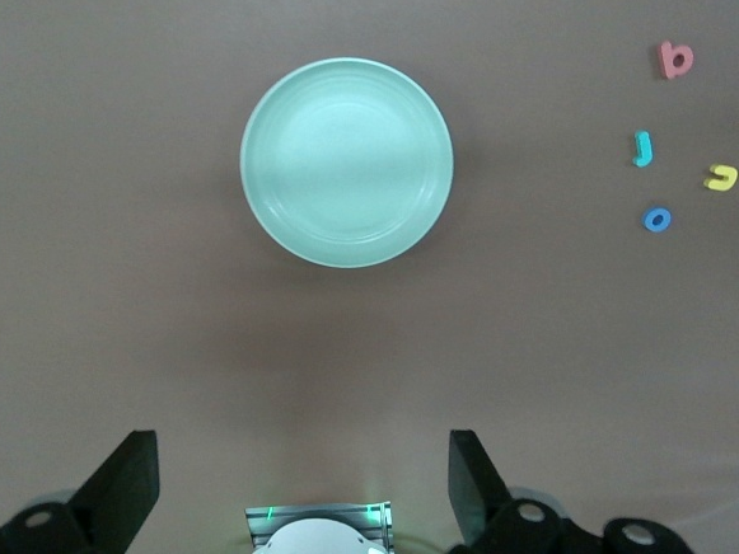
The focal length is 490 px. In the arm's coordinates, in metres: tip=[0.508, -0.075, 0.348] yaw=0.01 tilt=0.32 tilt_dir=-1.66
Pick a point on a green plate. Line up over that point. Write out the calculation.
Green plate: pixel (347, 153)
Spot straight below the gripper: (335, 179)
Error right in the picture: about 0.012 m
Error up in the picture: about 0.026 m
Picture right, in the arm's axes = (cos(yaw), sin(yaw)) = (cos(0.01), sin(0.01)) = (1.000, 0.010)
Picture up, in the arm's axes = (-sin(yaw), cos(yaw)) = (-0.010, 1.000)
Move = error right * picture right + error up * picture up = 0.012 * (1.000, 0.010) + 0.026 * (-0.010, 1.000) = (0.012, 0.026) m
Goal = tip + move = (0.508, -0.075) + (0.012, 0.026) = (0.520, -0.049) m
Length of the move = sqrt(0.012^2 + 0.026^2) = 0.029 m
Lined up to begin with (within 0.02 m)? 0.029 >= 0.02, so no
